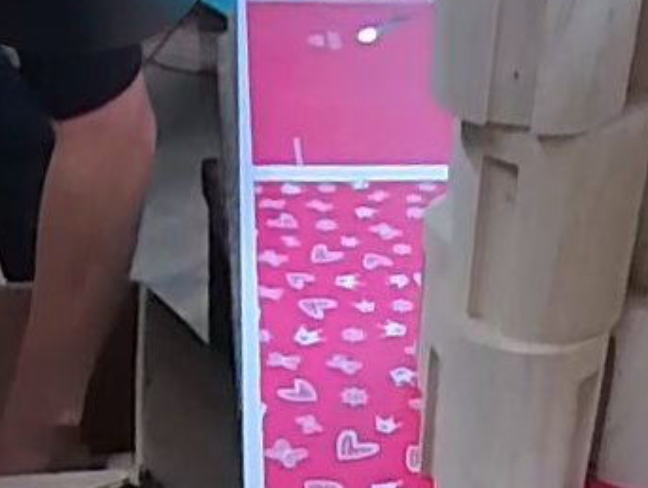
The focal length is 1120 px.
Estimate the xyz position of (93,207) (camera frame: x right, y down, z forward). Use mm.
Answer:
(-205, -33, 997)

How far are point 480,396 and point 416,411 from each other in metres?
0.093

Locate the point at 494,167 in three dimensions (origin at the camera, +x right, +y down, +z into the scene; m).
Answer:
(0.071, -0.032, 0.471)

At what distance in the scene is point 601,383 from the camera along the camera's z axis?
0.520 metres

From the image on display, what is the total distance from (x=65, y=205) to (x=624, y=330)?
0.596m

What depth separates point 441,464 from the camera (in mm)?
552

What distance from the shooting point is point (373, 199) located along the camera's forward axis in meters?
0.853

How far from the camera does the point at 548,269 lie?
493 millimetres

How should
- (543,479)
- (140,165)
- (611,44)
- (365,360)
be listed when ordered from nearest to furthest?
(611,44), (543,479), (365,360), (140,165)

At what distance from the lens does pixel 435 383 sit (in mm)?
531

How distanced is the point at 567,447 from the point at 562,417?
0.072 feet

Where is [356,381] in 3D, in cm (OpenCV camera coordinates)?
(1.8, 7.8, 64.4)

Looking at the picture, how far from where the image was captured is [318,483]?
0.550 metres

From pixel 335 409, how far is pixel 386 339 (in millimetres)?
83

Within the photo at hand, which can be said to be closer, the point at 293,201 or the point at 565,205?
the point at 565,205

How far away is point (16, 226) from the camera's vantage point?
1.061m

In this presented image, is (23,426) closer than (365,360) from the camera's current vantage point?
No

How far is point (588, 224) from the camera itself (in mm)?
471

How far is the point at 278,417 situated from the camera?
0.607 metres

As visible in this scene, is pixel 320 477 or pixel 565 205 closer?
pixel 565 205

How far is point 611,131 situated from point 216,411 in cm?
47.2

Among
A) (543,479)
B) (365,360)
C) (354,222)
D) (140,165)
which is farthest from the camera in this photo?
(140,165)

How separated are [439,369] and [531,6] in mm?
174
